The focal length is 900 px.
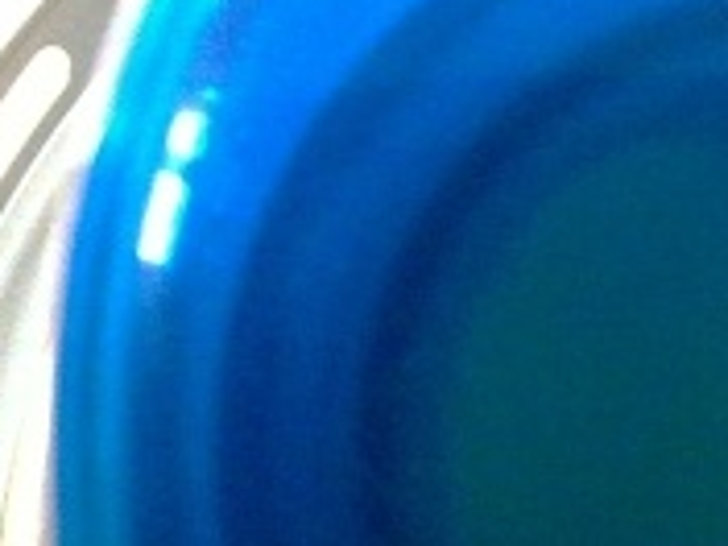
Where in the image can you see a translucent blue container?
(663, 382)

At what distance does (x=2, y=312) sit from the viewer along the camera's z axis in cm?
23.2

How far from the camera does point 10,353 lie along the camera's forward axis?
0.751 feet

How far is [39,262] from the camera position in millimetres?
234

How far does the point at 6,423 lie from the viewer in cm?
22.4

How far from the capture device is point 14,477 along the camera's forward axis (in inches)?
8.68
